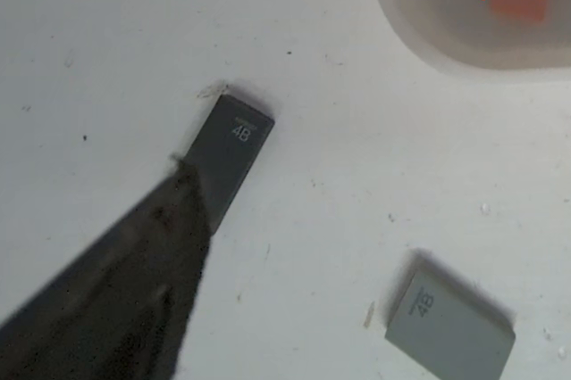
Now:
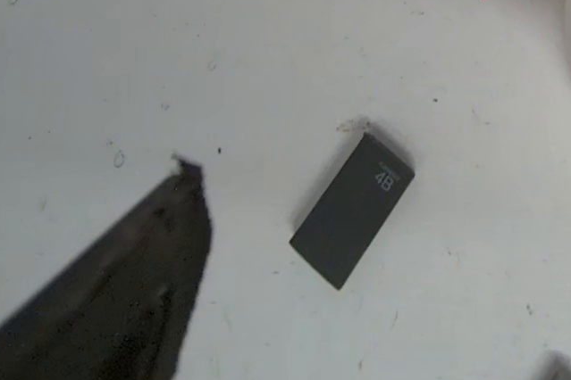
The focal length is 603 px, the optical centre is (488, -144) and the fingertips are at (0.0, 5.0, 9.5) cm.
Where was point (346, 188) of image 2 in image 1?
[206, 146]
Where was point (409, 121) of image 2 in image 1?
[266, 76]
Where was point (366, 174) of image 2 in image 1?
[224, 130]
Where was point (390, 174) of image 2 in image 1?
[247, 126]
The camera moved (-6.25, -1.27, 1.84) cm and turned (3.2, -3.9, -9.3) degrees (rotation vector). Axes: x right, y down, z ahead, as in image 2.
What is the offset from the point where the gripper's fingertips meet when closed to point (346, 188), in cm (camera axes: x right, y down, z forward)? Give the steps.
Same point in image 1: (206, 146)
Lens distortion: small
With the camera's turn undone = (206, 146) rotated by (-3.2, 3.9, 9.3) degrees = (203, 132)
Parallax in x = 203 − 346 = -143 px
Pixels from centre = 203 − 488 = -285 px
Depth = (focal length × move right − pixels from centre × move ahead) / parallax = (603 × (-6.25) − (-285) × 1.84) / (-143) = (-3768.75 − (-524.4)) / (-143) = -3244.35 / (-143) = 22.7 cm
Right of the camera ≈ -5.4 cm
Down from the camera ≈ 11.7 cm
From the fingertips = (right, down, depth) − fingertips = (-5.4, 11.7, 22.7) − (0.0, 5.0, 9.5) = (-5.4, 6.7, 13.2) cm
Between the fingers? no
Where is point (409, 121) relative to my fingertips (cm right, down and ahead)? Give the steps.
Same point in image 1: (266, 76)
Lens distortion: small
With the camera's turn undone = (266, 76) rotated by (-3.2, 3.9, 9.3) degrees = (273, 73)
Parallax in x = 273 − 409 = -136 px
Pixels from centre = 273 − 488 = -215 px
Depth = (focal length × move right − pixels from centre × move ahead) / parallax = (603 × (-6.25) − (-215) × 1.84) / (-136) = (-3768.75 − (-395.6)) / (-136) = -3373.15 / (-136) = 24.8 cm
Right of the camera ≈ -3.2 cm
Down from the camera ≈ 10.2 cm
From the fingertips = (right, down, depth) − fingertips = (-3.2, 10.2, 24.8) − (0.0, 5.0, 9.5) = (-3.2, 5.2, 15.3) cm
Between the fingers? no
